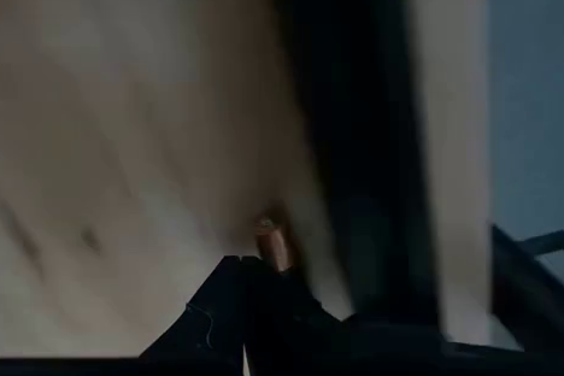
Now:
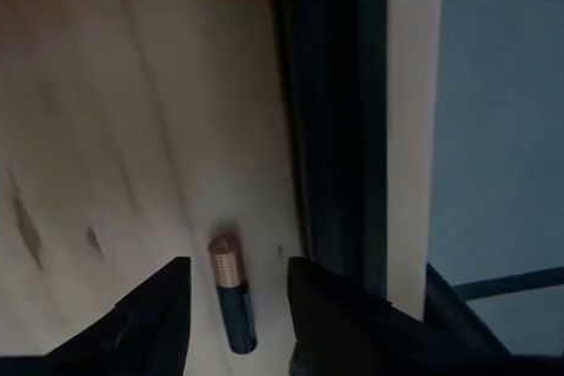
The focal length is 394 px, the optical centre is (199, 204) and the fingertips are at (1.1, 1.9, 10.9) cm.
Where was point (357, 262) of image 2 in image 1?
[398, 244]
